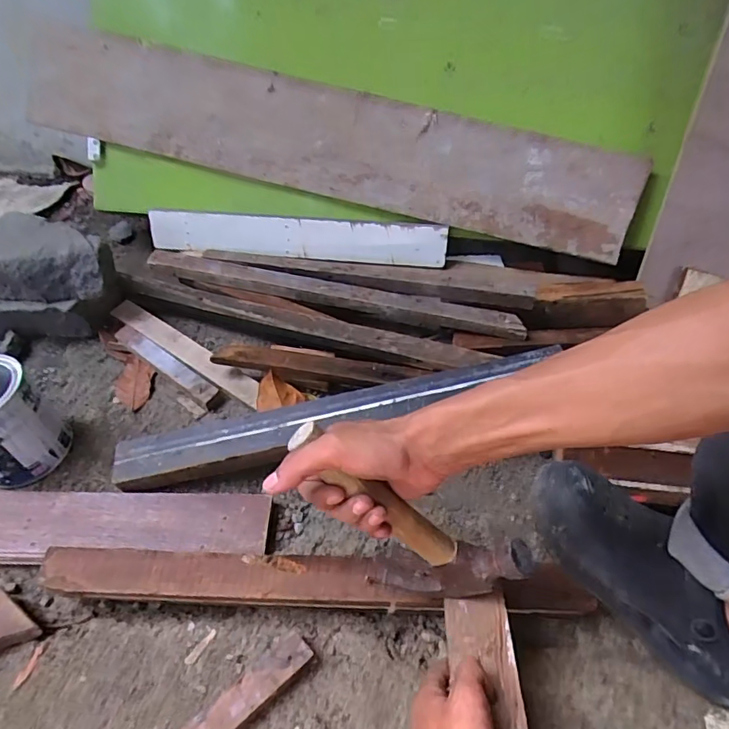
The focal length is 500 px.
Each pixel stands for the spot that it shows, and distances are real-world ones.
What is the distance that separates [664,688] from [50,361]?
2.835 feet

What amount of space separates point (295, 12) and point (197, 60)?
0.604 ft

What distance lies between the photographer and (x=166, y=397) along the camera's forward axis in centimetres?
70.8

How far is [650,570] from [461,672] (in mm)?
201

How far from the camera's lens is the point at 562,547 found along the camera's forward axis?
464 millimetres

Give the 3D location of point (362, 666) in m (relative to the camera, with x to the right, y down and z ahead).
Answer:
(-0.002, 0.296, 0.494)

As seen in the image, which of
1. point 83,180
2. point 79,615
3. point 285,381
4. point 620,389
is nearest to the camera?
point 620,389

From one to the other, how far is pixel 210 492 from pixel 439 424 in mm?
372

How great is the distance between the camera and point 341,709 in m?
0.471

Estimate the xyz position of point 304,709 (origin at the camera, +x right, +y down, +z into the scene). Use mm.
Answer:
(-56, 321, 469)

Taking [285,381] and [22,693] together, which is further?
[285,381]

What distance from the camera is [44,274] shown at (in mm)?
712

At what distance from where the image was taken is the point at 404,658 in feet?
1.655

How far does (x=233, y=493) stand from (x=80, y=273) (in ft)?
1.273

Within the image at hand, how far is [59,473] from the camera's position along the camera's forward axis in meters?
0.633

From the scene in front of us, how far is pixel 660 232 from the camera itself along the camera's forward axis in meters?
0.771

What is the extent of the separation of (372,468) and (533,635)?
0.317m

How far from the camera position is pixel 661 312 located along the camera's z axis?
0.300 m

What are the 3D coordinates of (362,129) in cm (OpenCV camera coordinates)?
(-0.3, -35.9, 76.8)

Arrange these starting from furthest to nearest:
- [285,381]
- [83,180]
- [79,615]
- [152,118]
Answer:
[83,180]
[152,118]
[285,381]
[79,615]

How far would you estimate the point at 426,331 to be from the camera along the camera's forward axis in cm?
80.4

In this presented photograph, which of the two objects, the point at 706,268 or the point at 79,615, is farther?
the point at 706,268
